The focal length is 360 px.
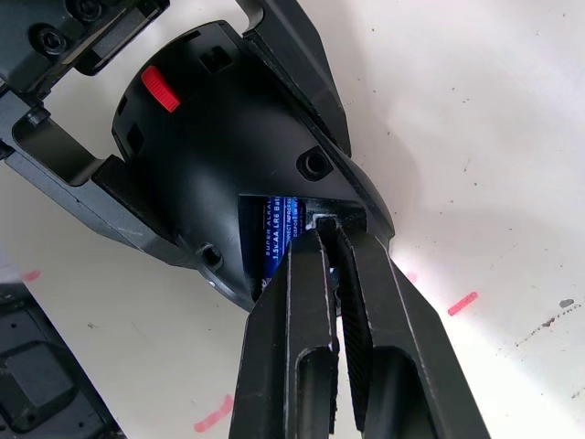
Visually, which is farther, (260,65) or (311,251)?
(260,65)

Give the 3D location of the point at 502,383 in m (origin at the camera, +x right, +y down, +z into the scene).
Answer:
(0.073, 0.057, 0.121)

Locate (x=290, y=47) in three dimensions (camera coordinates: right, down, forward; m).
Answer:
(0.000, -0.048, 0.100)

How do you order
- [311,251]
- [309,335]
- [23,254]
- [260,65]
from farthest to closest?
[23,254] > [260,65] > [311,251] > [309,335]

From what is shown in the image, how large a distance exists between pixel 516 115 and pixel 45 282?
0.194 m

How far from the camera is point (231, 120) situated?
107 millimetres

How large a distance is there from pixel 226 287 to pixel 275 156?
44 mm

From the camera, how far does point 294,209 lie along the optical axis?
0.359 feet

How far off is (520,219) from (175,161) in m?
0.114

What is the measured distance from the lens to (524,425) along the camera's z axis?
0.120 meters

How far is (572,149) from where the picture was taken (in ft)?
0.377

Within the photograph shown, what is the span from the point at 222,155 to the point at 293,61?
0.034m

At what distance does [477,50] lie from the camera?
11.8 centimetres

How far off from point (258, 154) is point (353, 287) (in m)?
0.050

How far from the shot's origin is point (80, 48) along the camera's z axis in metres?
0.087

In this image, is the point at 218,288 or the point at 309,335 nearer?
the point at 309,335

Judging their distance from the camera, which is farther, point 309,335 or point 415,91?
point 415,91

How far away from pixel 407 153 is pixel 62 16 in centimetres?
10.3

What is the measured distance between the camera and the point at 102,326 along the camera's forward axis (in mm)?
148

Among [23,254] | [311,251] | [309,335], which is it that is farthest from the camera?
[23,254]

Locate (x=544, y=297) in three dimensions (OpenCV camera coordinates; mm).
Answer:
(85, 27, 118)

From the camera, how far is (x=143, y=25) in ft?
0.378

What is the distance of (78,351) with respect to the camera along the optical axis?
0.491 feet
